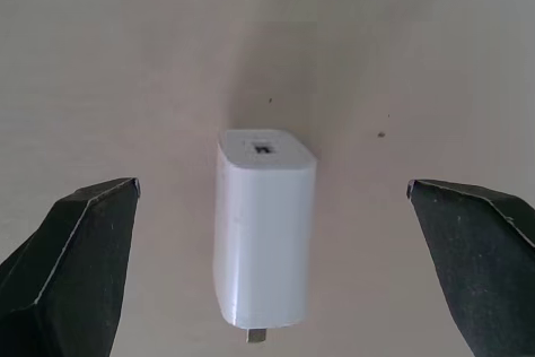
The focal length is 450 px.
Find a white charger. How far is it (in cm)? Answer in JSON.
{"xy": [264, 221], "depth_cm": 11.6}
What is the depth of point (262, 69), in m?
0.142
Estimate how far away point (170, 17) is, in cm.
13.2
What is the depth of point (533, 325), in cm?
6.7
